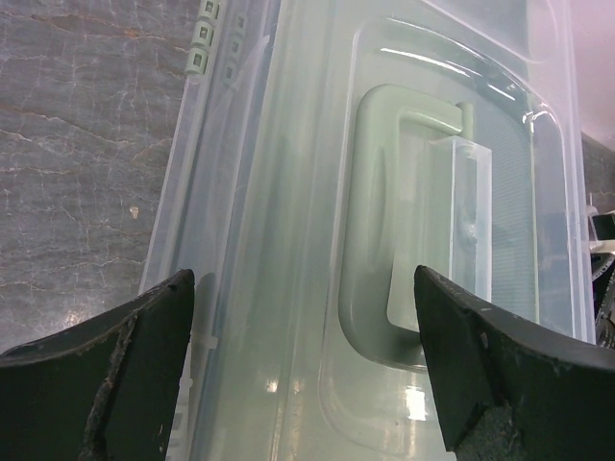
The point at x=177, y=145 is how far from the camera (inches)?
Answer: 12.3 in
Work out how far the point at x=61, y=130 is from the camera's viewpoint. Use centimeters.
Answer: 28.0 cm
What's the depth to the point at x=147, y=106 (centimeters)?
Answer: 31.0 cm
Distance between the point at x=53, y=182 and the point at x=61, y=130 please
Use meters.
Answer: 0.042 m
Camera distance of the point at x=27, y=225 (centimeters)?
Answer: 26.1 cm
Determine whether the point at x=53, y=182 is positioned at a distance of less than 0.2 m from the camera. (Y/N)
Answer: N
